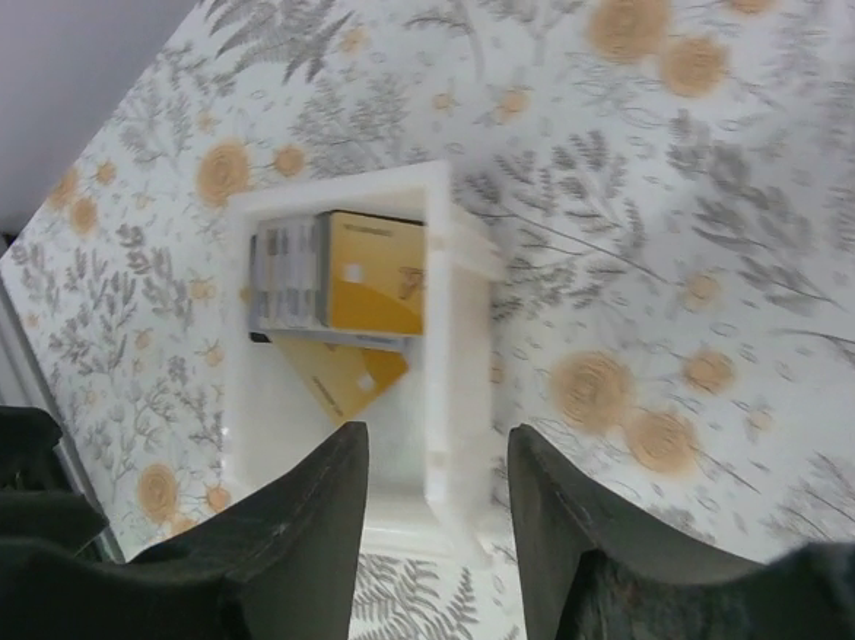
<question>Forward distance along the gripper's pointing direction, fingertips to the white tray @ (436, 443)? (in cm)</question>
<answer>5.6</answer>
